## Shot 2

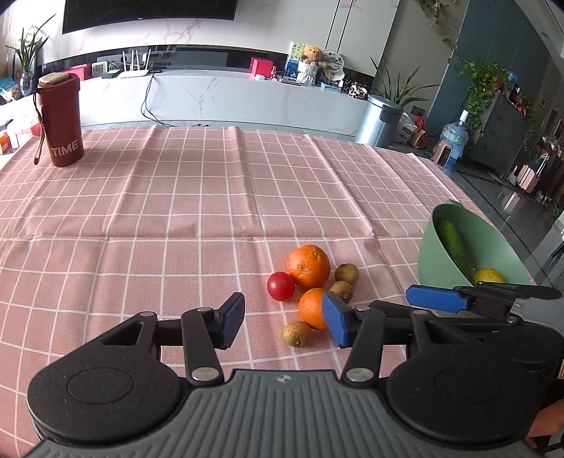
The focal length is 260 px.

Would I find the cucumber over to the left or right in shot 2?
Right
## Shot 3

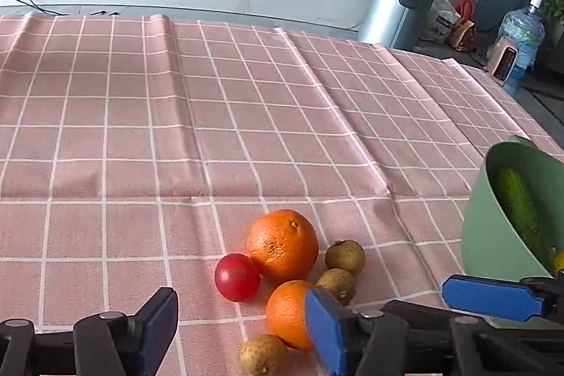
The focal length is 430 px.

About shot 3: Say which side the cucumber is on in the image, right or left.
Right
